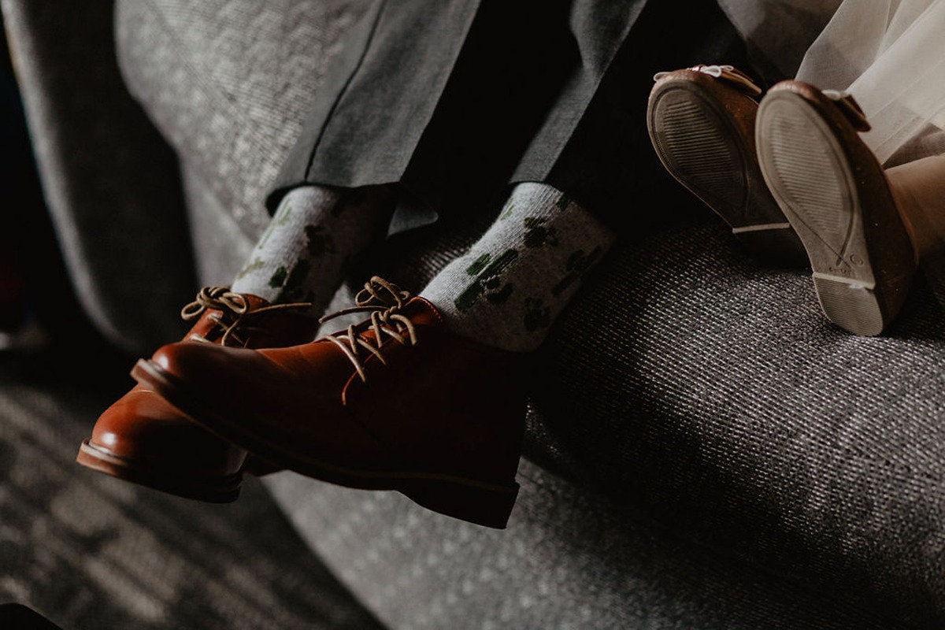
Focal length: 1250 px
Query: Estimate the actual length of the boot sole near <401, 481>. Reply in plain English.
Result: 0.201 metres end to end.
Query: Estimate the actual length of the boot heel near <464, 500>. Reply in plain English.
Result: 0.060 metres end to end.
Query: Estimate the actual length of the tan buckle shoe near <836, 203>. Reply in plain English.
Result: 0.127 metres end to end.
Query: Estimate the actual length of the brown suede shoe near <368, 405>. Reply in plain English.
Result: 0.197 metres end to end.
